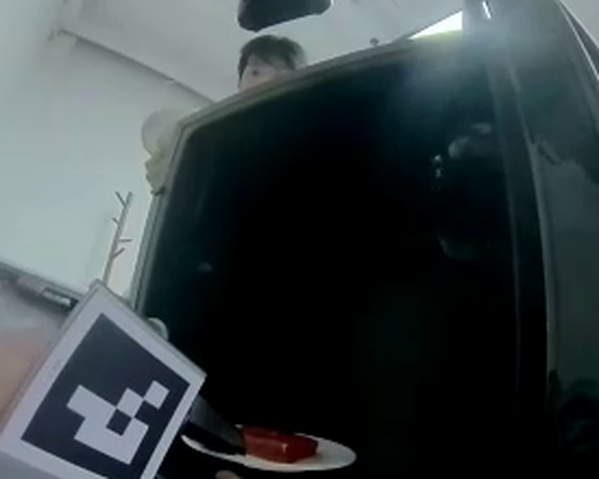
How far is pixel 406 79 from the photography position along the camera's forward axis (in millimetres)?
282

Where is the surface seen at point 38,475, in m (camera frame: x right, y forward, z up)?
(-0.082, 0.069, -0.064)

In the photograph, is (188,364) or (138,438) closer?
(138,438)

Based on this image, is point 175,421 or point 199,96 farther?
point 199,96

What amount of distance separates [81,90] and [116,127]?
1.102 feet

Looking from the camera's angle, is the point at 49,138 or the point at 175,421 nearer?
the point at 175,421

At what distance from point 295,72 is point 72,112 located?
2.15 metres

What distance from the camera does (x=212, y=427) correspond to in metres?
0.19

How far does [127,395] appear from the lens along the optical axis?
9.7 centimetres

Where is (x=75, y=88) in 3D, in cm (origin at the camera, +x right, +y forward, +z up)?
(-137.0, 191.1, 101.4)

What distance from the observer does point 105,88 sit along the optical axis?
6.702 feet

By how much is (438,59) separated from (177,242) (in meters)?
0.30

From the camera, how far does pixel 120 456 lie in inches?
3.47

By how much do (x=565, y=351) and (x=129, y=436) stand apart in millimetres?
183

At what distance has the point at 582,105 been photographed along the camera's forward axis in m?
0.14

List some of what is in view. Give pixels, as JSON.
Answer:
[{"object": "plate", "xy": [325, 458]}]

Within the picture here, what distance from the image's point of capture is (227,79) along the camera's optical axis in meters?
2.54

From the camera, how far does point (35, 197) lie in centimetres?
161.0
